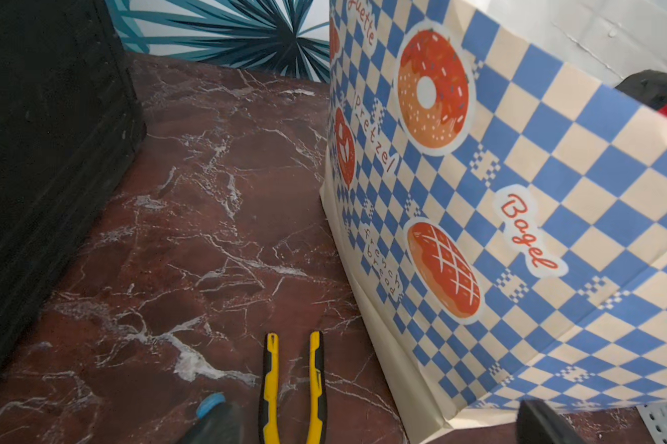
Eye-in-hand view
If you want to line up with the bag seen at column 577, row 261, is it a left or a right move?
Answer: right
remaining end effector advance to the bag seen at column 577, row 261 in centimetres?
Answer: 4.0 centimetres
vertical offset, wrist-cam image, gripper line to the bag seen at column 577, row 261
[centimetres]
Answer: 2.2 centimetres up
